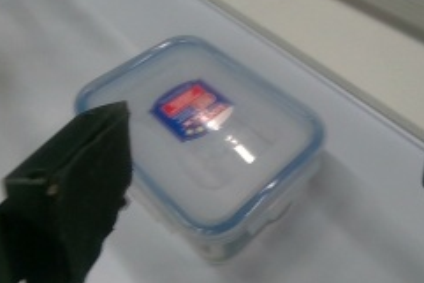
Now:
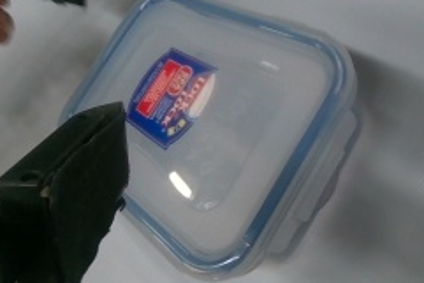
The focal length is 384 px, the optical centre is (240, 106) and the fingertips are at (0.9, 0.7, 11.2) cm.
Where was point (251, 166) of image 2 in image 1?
[247, 172]
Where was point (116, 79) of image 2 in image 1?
[142, 84]
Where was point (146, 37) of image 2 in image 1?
[176, 64]
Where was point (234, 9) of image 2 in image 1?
[252, 73]
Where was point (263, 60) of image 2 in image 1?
[267, 111]
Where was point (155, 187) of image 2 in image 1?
[167, 165]
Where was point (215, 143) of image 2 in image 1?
[224, 149]
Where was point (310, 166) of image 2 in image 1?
[287, 184]
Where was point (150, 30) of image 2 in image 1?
[180, 61]
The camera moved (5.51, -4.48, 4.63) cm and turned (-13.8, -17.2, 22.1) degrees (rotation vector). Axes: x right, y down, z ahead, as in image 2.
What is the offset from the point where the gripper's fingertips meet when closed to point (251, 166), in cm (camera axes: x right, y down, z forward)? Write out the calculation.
Match in image 1: (247, 172)
Lens distortion: small
With the camera's turn undone = (247, 172) rotated by (13.8, 17.2, -22.1) degrees = (371, 51)
Shift in x = 371 - 251 = 120 px
Pixels from centre = 371 - 240 = 131 px
Depth = (focal length * move right - pixels from centre * move ahead) / shift = (384 * 5.51 - 131 * 4.63) / 120 = (2115.84 - 606.53) / 120 = 1509.31 / 120 = 12.6 cm
Right of the camera = (x - centre x) * depth / focal length = (251 - 240) * 12.6 / 384 = 0.4 cm
Down from the camera = (y - centre y) * depth / focal length = (166 - 106) * 12.6 / 384 = 2.0 cm
Offset = (right, down, depth) - fingertips = (0.4, 2.0, 12.6) - (0.9, 0.7, 11.2) = (-0.5, 1.3, 1.4) cm
Would closing now pinch that exact spot? maybe
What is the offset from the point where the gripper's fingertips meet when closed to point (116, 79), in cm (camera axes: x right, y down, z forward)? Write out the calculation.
Match in image 1: (142, 84)
Lens distortion: small
With the camera's turn undone = (142, 84) rotated by (13.8, 17.2, -22.1) degrees = (237, 9)
Shift in x = 237 - 116 = 121 px
Pixels from centre = 237 - 240 = -3 px
Depth = (focal length * move right - pixels from centre * move ahead) / shift = (384 * 5.51 - (-3) * 4.63) / 121 = (2115.84 - (-13.89)) / 121 = 2129.73 / 121 = 17.6 cm
Right of the camera = (x - centre x) * depth / focal length = (116 - 240) * 17.6 / 384 = -5.7 cm
Down from the camera = (y - centre y) * depth / focal length = (79 - 106) * 17.6 / 384 = -1.2 cm
Offset = (right, down, depth) - fingertips = (-5.7, -1.2, 17.6) - (0.9, 0.7, 11.2) = (-6.6, -1.9, 6.4) cm
Would closing now pinch that exact spot? no
